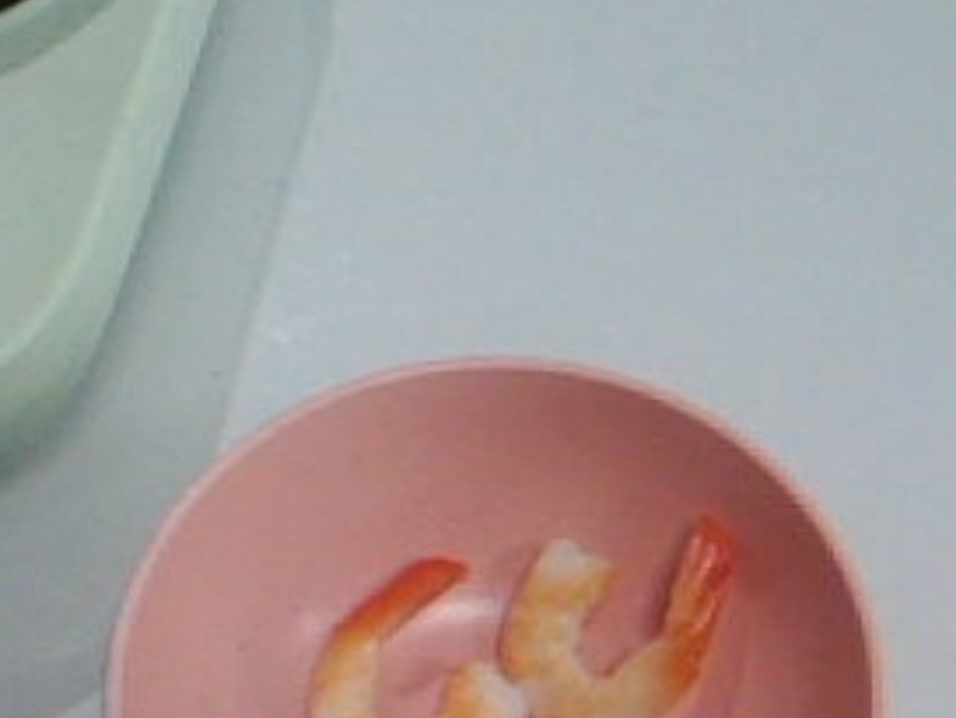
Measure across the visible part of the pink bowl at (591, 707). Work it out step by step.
True size ≈ 13.3 cm
Edges: (110, 707), (877, 707)
Size in pixels = 877 - 110 = 767 px
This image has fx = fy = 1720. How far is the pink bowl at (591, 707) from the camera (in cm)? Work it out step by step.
Depth = focal length * true size / size in pixels = 1720 * 13.3 / 767 = 29.8 cm
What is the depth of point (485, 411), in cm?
33.6
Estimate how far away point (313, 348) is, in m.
0.41
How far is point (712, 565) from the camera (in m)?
0.33
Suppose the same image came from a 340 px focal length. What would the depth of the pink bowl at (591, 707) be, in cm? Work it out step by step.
Depth = focal length * true size / size in pixels = 340 * 13.3 / 767 = 5.9 cm
